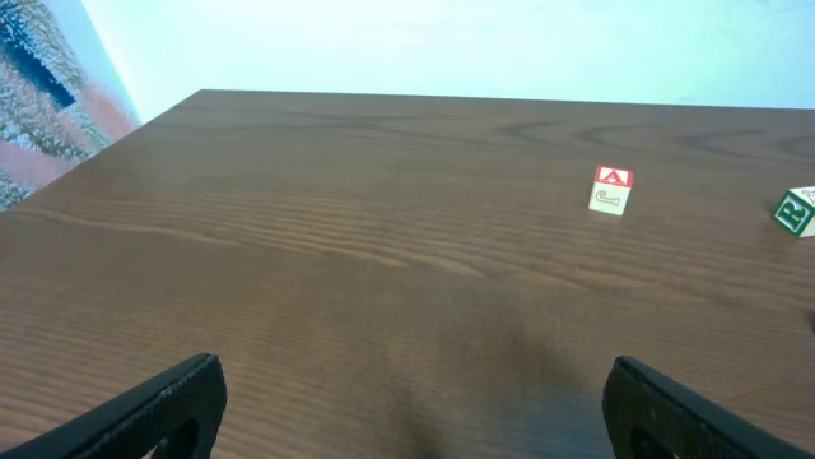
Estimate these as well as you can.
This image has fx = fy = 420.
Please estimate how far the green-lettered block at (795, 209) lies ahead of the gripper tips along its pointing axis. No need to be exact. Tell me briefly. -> Around 236 mm to go.
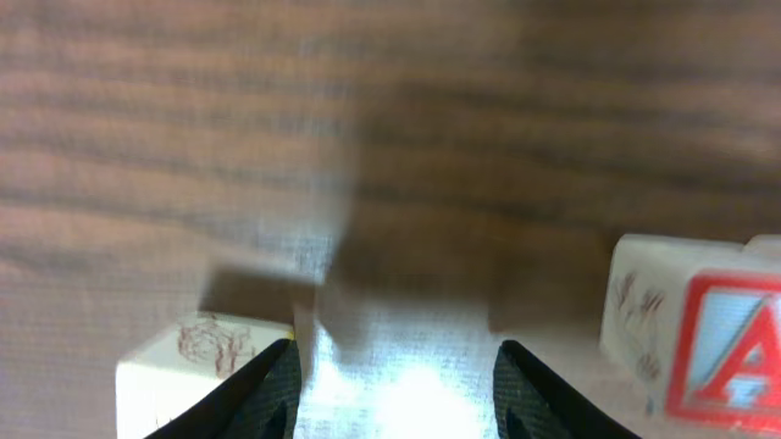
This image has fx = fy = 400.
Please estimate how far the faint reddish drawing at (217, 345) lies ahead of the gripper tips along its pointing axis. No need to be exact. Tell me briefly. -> Around 5 mm to go.
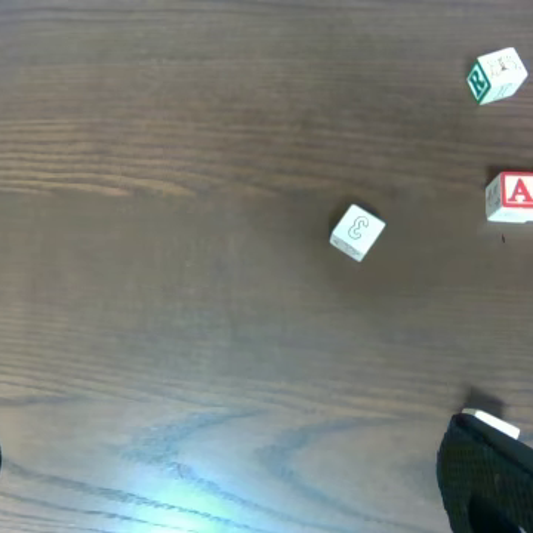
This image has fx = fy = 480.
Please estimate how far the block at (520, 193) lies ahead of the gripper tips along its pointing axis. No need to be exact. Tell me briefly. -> Around 280 mm to go.
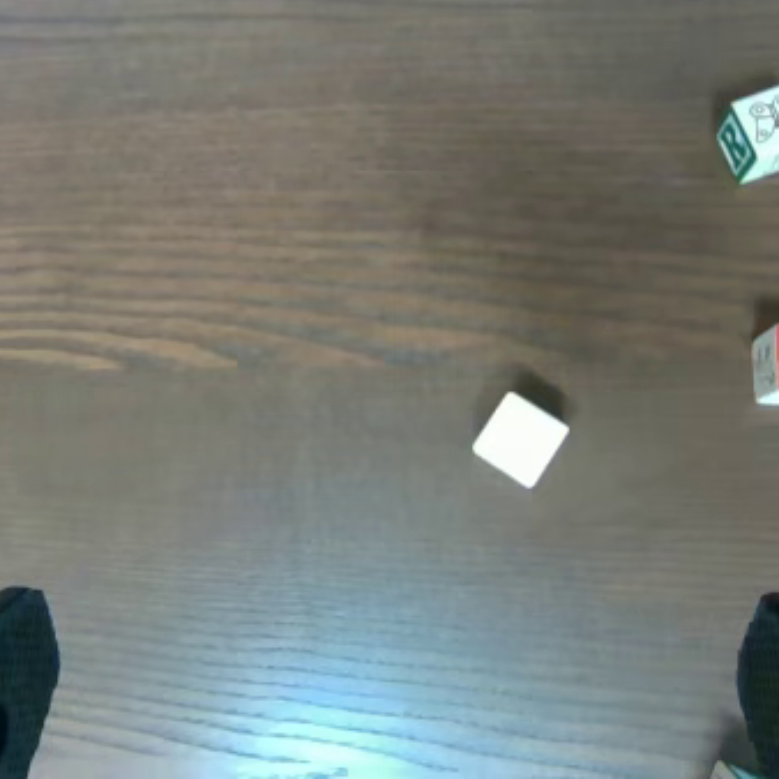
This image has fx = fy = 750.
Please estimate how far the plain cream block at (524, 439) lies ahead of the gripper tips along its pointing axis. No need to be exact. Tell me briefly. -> Around 201 mm to go.
